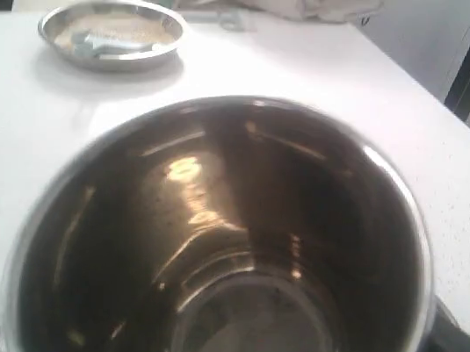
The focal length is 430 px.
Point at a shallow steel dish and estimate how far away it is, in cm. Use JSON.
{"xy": [112, 34], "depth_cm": 72.4}
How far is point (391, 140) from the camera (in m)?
0.604
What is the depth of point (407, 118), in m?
0.651
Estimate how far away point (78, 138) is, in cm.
54.5
